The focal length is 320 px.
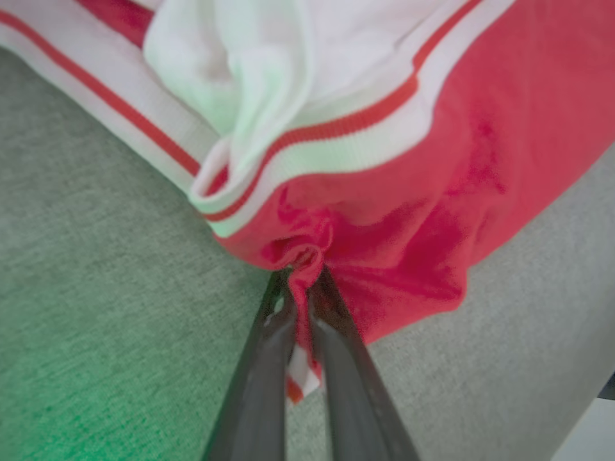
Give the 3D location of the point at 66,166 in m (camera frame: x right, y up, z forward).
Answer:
(-0.067, 0.018, 0.084)

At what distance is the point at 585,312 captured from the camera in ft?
0.57

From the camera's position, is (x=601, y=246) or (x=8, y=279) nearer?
(x=8, y=279)

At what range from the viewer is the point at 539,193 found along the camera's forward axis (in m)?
0.14

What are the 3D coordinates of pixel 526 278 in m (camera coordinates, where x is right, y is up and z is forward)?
(0.110, -0.024, 0.157)

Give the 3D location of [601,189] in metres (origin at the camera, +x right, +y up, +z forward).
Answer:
(0.166, 0.023, 0.173)

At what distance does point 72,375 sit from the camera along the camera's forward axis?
0.08 m

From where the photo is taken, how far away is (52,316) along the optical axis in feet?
0.27

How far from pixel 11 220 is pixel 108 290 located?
0.03m

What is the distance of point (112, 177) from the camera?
88 mm

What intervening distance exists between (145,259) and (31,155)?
0.04 metres

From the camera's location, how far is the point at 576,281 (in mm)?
171

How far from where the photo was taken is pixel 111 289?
87mm

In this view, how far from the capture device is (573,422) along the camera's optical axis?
176 millimetres

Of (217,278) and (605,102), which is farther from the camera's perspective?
(605,102)

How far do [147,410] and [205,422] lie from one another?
0.056 ft

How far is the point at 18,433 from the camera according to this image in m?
0.08

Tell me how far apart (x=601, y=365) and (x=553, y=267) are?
0.08 meters

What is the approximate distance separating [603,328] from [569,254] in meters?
0.06

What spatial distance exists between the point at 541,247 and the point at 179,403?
178mm
